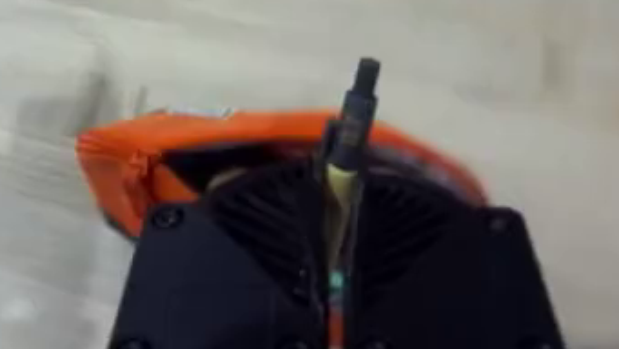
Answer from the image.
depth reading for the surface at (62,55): 0.464 m
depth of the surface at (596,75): 0.399 m
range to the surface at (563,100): 0.398 m
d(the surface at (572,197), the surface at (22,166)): 0.348 m
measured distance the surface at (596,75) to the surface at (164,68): 0.279 m
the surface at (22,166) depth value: 0.445 m
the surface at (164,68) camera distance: 0.448 m
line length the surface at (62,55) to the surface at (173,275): 0.361 m
